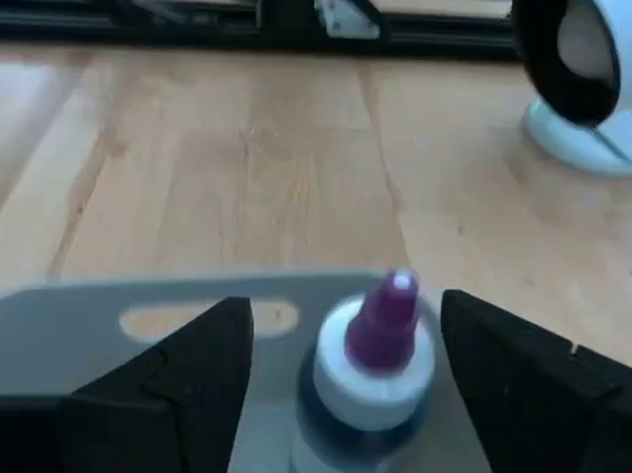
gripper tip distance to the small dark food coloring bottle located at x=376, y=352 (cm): 1.2
